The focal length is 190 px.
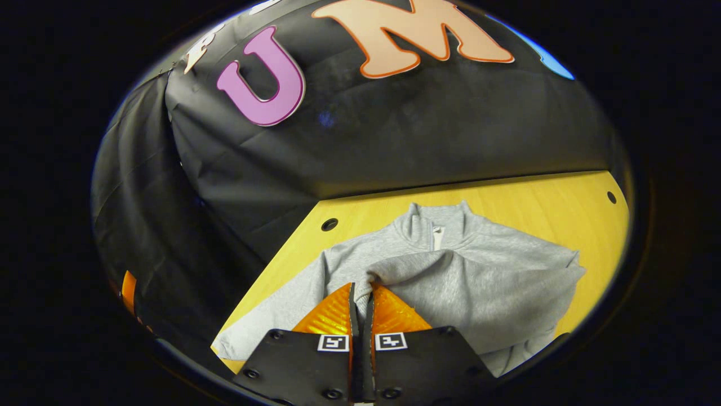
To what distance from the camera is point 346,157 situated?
18.44 inches

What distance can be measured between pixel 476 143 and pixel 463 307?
37.4 centimetres

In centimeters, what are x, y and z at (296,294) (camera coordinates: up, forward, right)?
(-19.9, 31.2, -13.2)

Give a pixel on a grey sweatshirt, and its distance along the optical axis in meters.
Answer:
[450,270], 0.184 meters

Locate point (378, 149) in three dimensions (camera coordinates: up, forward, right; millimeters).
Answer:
(165, 427, 44)

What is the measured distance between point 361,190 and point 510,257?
0.45 metres

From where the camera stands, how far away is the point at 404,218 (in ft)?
1.29

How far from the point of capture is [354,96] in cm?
33.7

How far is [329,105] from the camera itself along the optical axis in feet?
1.20

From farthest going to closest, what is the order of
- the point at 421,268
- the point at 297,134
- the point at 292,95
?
the point at 297,134 > the point at 292,95 > the point at 421,268

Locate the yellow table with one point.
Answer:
[564, 208]

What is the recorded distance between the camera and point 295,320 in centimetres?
25.2

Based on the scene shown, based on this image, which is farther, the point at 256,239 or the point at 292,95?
the point at 256,239

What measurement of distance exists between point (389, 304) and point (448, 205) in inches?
13.54

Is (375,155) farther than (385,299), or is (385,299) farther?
(375,155)

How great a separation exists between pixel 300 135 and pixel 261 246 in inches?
23.66

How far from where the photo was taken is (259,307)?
30.1 centimetres

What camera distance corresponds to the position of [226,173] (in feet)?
1.79

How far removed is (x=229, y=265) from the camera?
682mm
